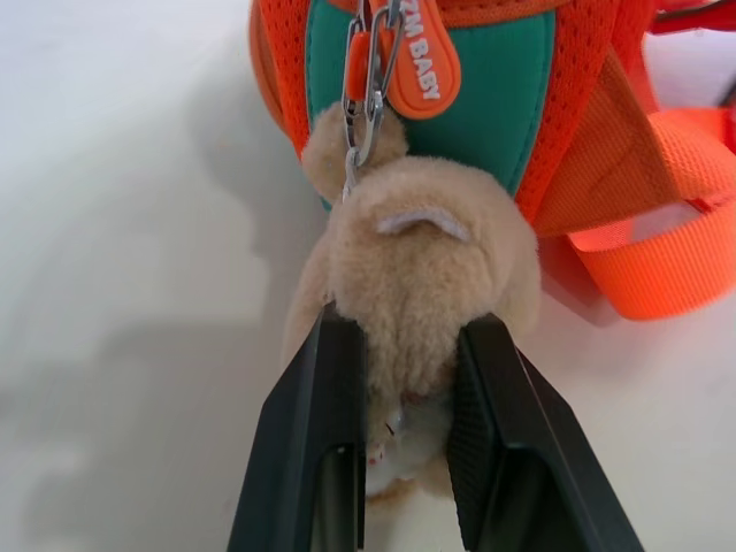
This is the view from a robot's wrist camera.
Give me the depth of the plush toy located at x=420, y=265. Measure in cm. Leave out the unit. 7.6
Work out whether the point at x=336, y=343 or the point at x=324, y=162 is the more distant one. point at x=324, y=162
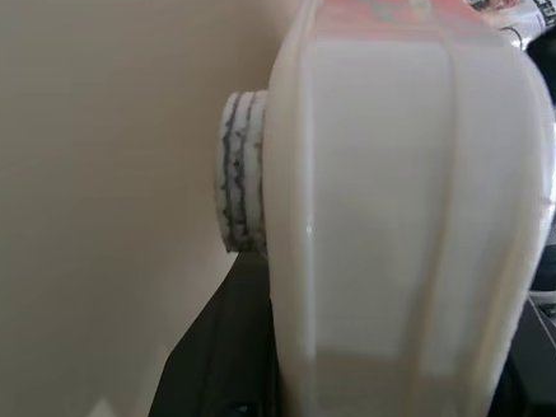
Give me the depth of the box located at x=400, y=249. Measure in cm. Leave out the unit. 5.2
